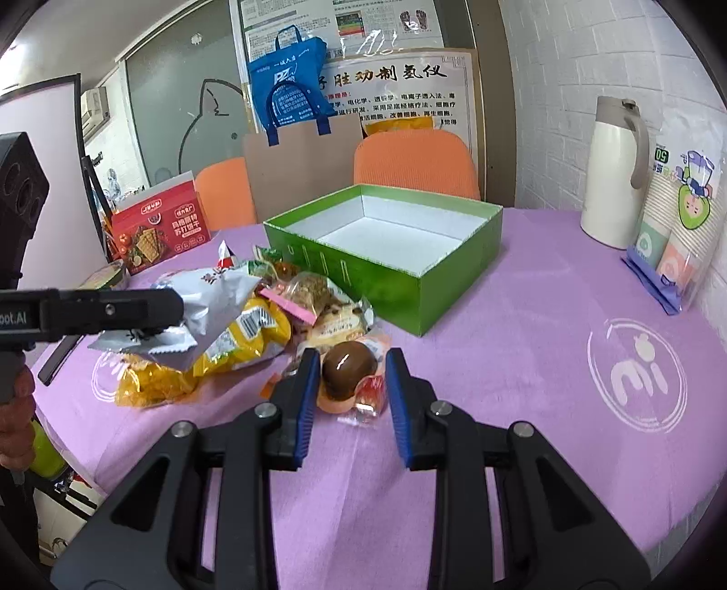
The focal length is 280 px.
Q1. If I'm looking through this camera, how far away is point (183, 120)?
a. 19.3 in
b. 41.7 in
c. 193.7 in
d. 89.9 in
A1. b.

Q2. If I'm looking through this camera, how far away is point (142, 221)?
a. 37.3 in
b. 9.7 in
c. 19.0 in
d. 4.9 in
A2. c.

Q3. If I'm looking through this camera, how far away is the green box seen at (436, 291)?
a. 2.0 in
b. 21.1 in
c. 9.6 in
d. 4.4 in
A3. c.

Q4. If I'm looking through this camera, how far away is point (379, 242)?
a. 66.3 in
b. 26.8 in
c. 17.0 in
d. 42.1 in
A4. c.

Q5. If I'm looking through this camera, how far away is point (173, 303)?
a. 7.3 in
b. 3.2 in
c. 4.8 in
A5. c.

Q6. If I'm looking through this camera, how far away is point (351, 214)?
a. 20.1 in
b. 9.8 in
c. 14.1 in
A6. a.

